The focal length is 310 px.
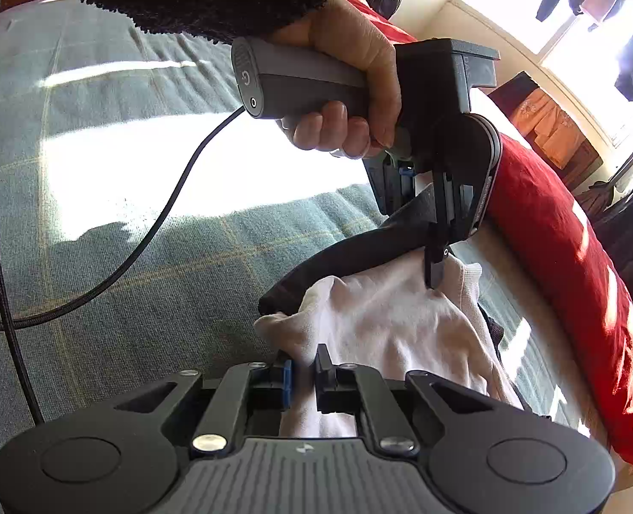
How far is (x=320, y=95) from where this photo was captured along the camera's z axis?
14.1cm

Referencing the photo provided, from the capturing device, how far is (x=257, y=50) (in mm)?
120

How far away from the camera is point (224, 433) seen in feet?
0.188

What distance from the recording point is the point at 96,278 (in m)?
0.181

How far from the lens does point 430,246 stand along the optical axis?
0.216 metres

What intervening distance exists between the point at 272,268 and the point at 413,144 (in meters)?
0.144

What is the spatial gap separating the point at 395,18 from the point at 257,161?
2.109 meters

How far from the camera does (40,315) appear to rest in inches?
5.77

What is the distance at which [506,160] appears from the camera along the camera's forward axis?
51.2 cm

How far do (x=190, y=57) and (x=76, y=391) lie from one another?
0.500 meters

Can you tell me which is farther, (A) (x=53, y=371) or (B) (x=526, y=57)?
(B) (x=526, y=57)

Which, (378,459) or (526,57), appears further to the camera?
(526,57)

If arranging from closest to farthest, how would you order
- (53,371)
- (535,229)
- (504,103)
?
(53,371) → (535,229) → (504,103)

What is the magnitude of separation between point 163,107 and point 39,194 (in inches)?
7.28

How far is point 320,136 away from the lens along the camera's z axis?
156 mm

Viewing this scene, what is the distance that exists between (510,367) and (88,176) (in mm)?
506

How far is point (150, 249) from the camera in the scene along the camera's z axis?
21.3 cm

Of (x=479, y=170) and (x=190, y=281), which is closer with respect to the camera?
(x=479, y=170)

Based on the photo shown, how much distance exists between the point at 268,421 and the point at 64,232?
0.200 m

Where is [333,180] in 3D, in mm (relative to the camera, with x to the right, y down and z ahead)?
(21, -91, 376)

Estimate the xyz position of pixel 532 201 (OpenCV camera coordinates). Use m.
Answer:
(0.399, -0.109, 0.485)

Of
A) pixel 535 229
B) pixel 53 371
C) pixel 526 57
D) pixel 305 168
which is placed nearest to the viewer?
pixel 53 371

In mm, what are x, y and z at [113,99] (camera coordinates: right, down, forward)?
(-235, -191, 284)
